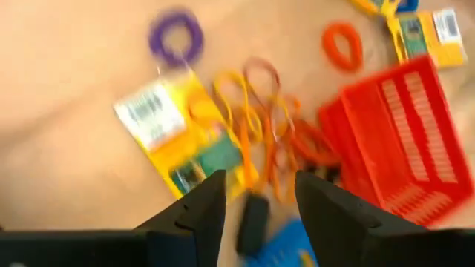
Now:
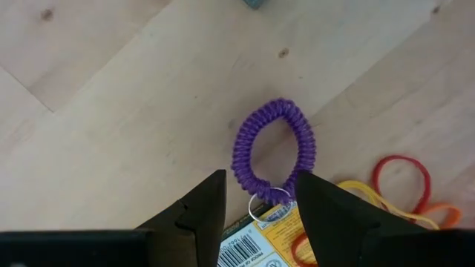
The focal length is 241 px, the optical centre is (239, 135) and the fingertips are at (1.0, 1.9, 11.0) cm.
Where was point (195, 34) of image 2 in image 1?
out of view
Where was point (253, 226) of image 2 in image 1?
[159, 83]
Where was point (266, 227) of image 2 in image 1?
[169, 84]
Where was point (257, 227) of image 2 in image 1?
[162, 83]
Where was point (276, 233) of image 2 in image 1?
[176, 89]
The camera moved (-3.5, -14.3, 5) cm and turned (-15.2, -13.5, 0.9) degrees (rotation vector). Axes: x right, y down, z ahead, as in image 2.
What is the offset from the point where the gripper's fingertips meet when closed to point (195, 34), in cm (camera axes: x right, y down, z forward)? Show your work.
Same point in image 1: out of view, so can't triangulate
Estimated depth ≈ 12.1 cm
Right of the camera = (x - centre x) · depth / focal length = (195 - 239) · 12.1 / 241 = -2.2 cm
Down from the camera = (y - centre y) · depth / focal length = (34 - 135) · 12.1 / 241 = -5.1 cm
From the fingertips = (right, down, depth) - fingertips = (-2.2, -5.1, 12.1) - (1.0, 1.9, 11.0) = (-3.2, -7.0, 1.1) cm
If I closed now, would that point be between the fingertips? no
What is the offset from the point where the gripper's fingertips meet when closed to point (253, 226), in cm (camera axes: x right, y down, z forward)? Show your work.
Same point in image 1: (159, 83)
Lens distortion: small
With the camera's turn undone = (159, 83) rotated by (15.2, 13.5, -0.9) degrees = (213, 16)
Disparity in y = 16 - 226 = -210 px
Pixels from centre = 16 - 135 = -119 px
Depth = (focal length · move down - pixels from centre · move ahead) / disparity = (241 · (-14.3) - (-119) · 5) / (-210) = (-3446.3 - (-595)) / (-210) = -2851.3 / (-210) = 13.6 cm
Right of the camera = (x - centre x) · depth / focal length = (253 - 239) · 13.6 / 241 = 0.8 cm
Down from the camera = (y - centre y) · depth / focal length = (226 - 135) · 13.6 / 241 = 5.1 cm
From the fingertips = (right, down, depth) - fingertips = (0.8, 5.1, 13.6) - (1.0, 1.9, 11.0) = (-0.2, 3.2, 2.6) cm
If I closed now, would that point be between the fingertips? no
